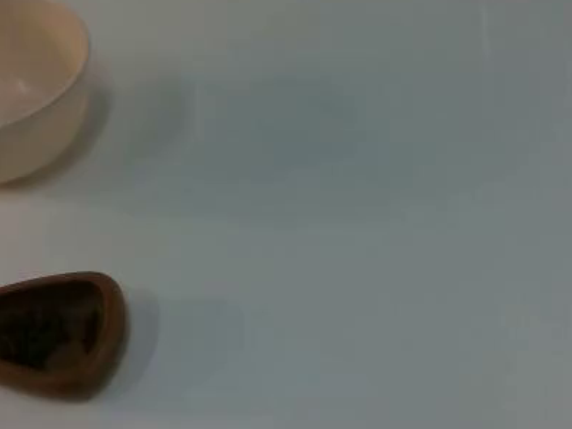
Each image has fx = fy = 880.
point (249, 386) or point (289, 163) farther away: point (289, 163)
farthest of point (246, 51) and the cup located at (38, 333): point (246, 51)
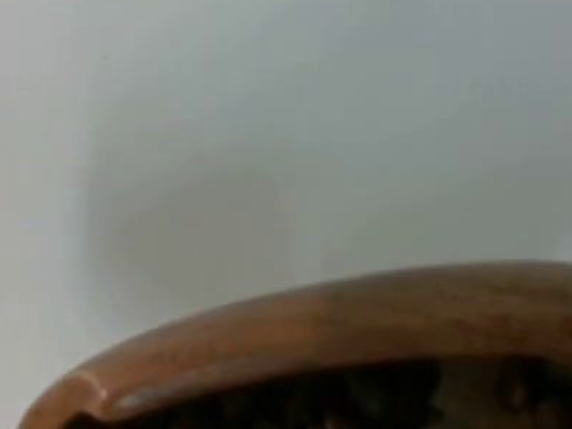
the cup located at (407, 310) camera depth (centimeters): 11
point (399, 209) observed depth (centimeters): 18
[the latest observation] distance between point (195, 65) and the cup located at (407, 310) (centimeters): 9
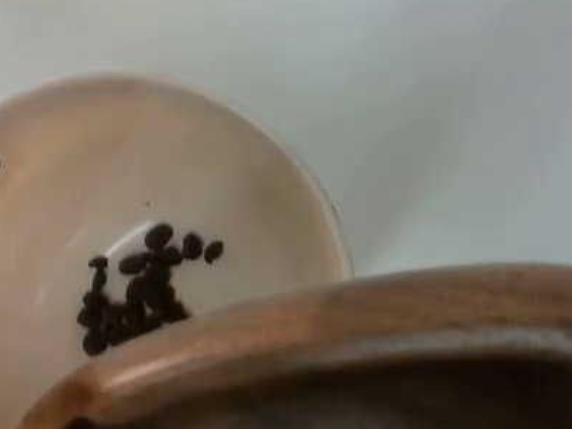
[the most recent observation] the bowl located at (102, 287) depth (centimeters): 34
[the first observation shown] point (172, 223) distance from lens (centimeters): 54
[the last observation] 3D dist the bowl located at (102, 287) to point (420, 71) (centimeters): 18
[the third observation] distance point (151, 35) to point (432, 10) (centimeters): 13
